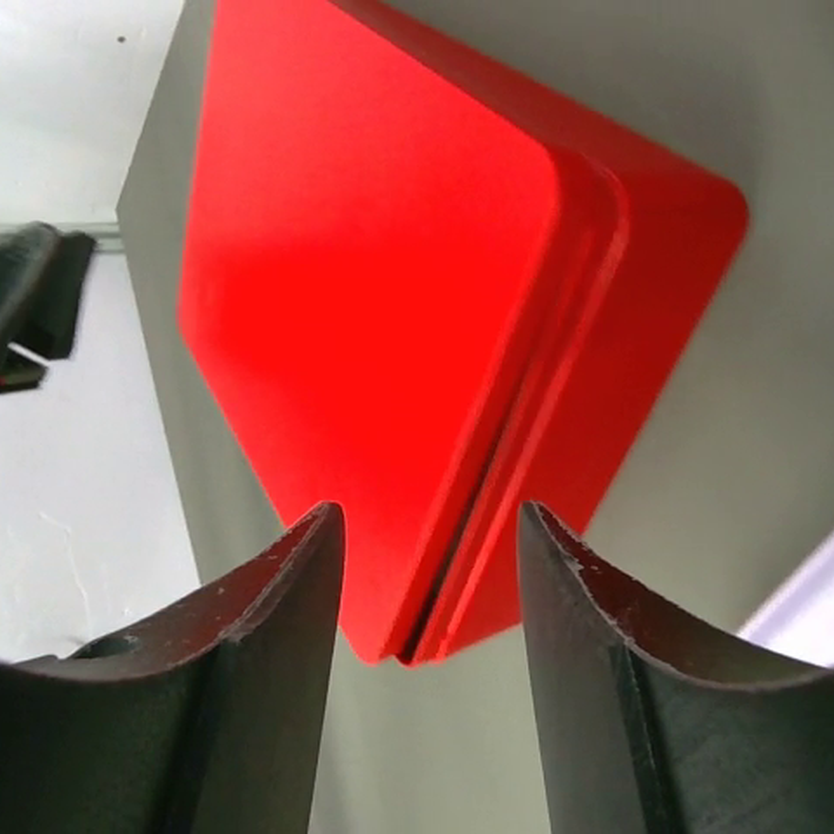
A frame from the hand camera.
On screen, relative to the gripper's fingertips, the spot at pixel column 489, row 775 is lower.
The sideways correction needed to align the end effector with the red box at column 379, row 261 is 17 mm to the left.
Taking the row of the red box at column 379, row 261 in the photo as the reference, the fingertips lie below it.
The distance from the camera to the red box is 216 mm.
